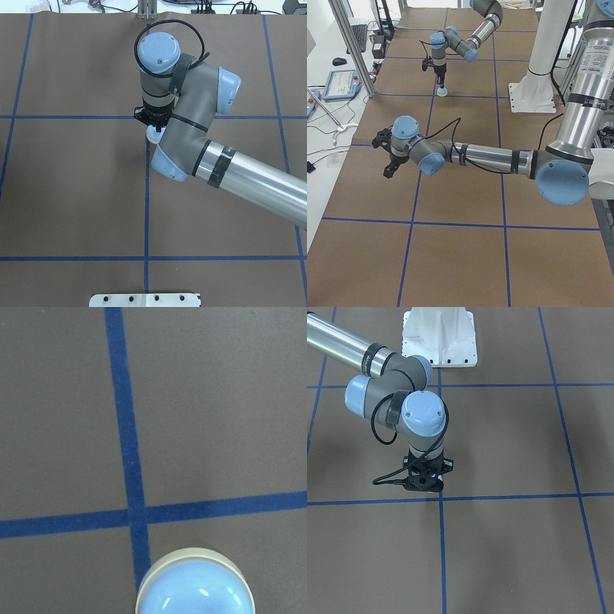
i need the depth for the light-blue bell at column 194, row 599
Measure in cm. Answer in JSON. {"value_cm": 15.4}
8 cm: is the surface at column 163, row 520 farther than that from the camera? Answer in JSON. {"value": true}
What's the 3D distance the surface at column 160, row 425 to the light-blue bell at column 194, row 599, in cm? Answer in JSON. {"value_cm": 9.3}
